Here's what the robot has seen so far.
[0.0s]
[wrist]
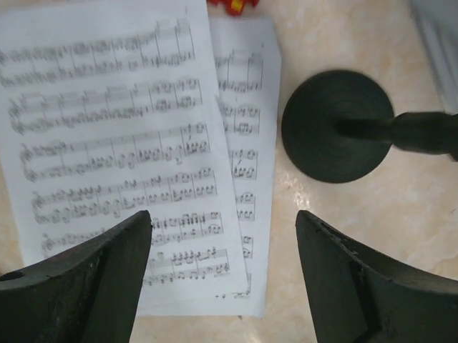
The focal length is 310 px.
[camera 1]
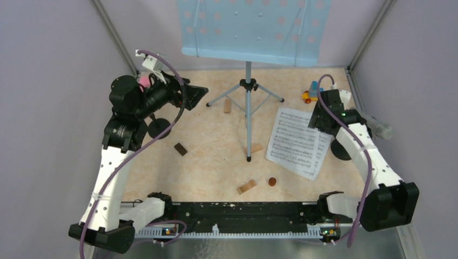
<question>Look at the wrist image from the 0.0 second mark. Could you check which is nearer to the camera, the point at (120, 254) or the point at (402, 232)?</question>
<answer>The point at (120, 254)</answer>
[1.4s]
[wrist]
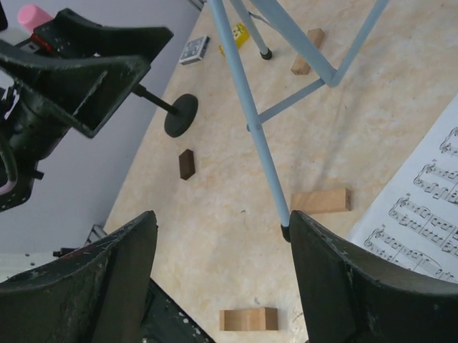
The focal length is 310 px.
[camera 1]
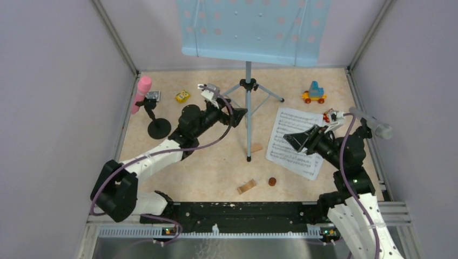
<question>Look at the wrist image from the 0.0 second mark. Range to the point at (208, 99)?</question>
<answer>Around 290 millimeters</answer>
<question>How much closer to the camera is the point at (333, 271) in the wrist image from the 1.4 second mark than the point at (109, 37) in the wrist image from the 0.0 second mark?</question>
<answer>188 millimeters</answer>
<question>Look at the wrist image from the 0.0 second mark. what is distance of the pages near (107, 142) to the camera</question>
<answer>Around 291 millimeters</answer>
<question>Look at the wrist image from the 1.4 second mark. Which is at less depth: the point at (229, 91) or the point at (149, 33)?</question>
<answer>The point at (149, 33)</answer>
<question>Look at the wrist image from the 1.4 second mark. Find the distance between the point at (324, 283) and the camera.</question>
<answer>Around 98 millimeters</answer>
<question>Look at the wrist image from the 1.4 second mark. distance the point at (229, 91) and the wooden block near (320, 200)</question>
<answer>Around 344 millimeters</answer>
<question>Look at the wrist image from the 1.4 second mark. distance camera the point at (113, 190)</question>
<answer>Around 879 millimeters</answer>
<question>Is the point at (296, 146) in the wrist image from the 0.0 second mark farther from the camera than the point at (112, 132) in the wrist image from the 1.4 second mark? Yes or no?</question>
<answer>No</answer>
